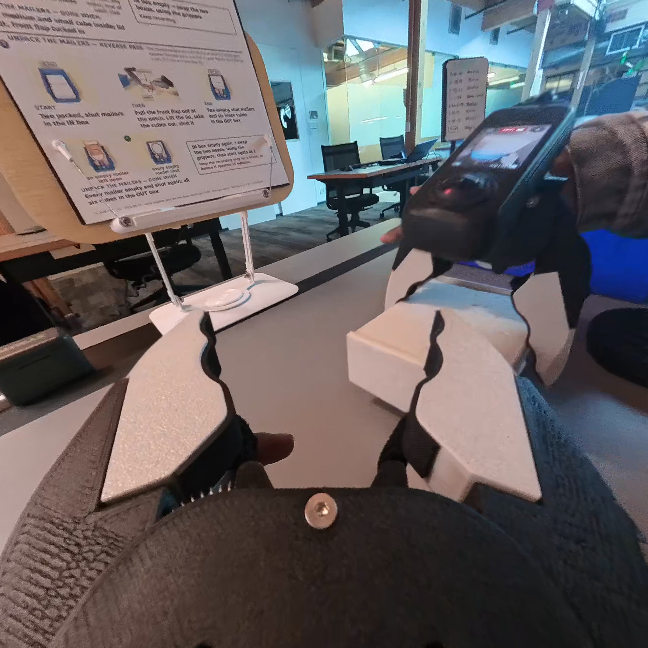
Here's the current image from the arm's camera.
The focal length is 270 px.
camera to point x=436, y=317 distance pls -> about 114 mm
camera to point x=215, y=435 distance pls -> about 67 mm
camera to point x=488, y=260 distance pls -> about 187 mm
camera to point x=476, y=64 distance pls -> about 1321 mm
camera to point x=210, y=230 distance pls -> about 1584 mm
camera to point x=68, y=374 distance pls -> about 326 mm
